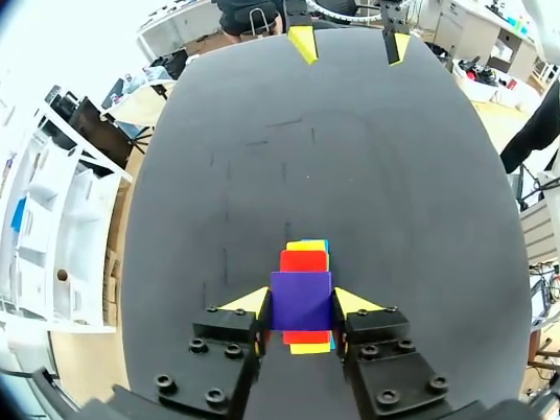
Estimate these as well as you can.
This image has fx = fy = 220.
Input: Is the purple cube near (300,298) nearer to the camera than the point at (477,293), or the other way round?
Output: purple cube near (300,298)
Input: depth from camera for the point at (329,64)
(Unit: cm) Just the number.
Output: 37.9
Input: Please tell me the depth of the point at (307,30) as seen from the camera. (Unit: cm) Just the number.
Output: 14.8
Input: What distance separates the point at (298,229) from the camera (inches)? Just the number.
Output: 10.7
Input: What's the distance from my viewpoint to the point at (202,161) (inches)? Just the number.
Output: 13.6
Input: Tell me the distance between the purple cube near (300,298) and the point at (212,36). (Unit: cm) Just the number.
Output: 339.5
